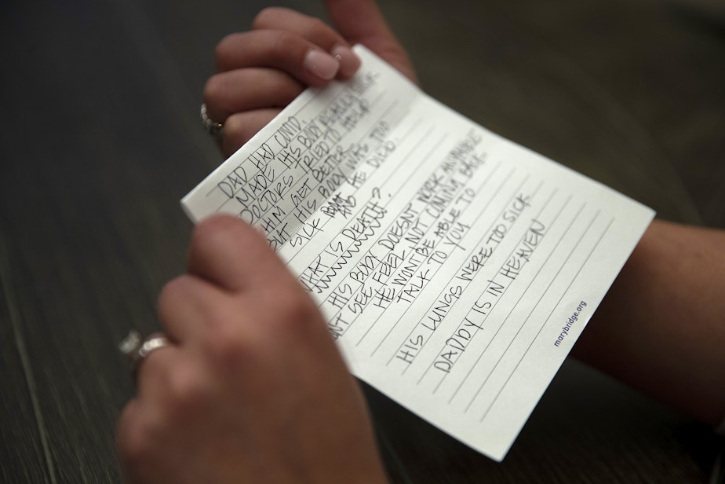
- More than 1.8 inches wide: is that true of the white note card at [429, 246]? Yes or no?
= Yes
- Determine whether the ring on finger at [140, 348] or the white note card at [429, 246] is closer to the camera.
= ring on finger
